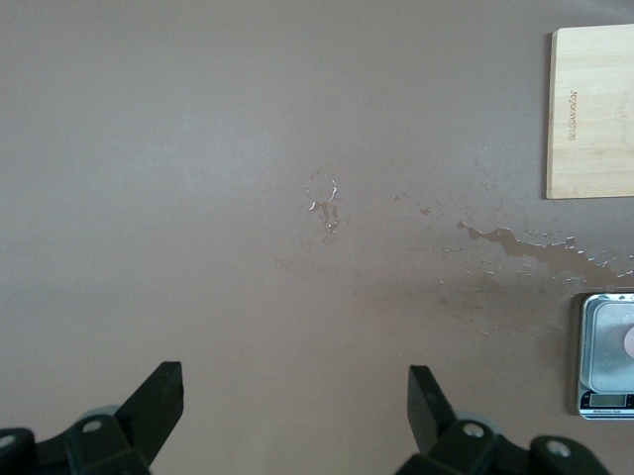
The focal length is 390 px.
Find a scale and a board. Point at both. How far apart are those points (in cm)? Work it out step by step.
Scale: at (606, 365), depth ≈ 56.8 cm
Board: at (590, 119), depth ≈ 55.5 cm
Difference in the image plane ≈ 36.6 cm
Depth difference = 56.8 - 55.5 = 1.3 cm
Straight-line distance = √(difference in the image plane² + depth difference²) = √(36.6² + 1.3²) = 36.6 cm
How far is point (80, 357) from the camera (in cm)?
63.9
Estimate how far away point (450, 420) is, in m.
0.113
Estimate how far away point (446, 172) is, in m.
0.580
